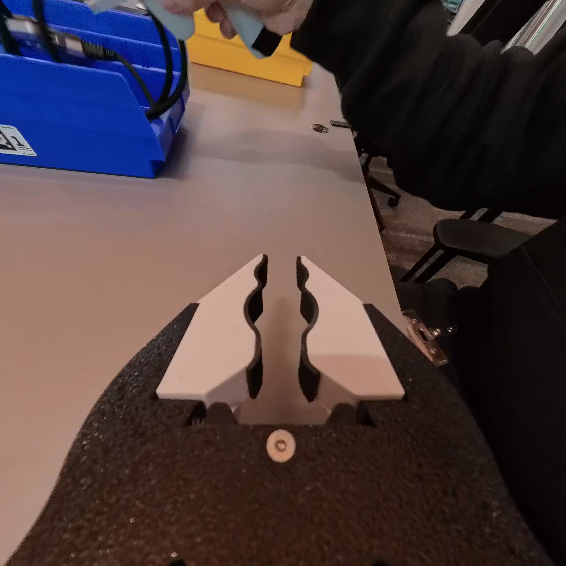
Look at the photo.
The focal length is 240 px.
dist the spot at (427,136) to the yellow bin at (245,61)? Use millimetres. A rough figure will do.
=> ~515 millimeters
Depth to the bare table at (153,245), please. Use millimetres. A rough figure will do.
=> ~230 millimeters
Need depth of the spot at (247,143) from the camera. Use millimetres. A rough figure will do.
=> ~369 millimeters
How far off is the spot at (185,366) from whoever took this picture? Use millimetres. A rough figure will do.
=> ~71 millimeters
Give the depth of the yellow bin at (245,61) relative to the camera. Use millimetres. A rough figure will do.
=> ~544 millimeters
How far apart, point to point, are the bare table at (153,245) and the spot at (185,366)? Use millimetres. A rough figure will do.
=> ~196 millimeters
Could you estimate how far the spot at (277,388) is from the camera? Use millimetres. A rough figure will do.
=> ~174 millimeters
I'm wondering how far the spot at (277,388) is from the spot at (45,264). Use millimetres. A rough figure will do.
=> ~218 millimeters
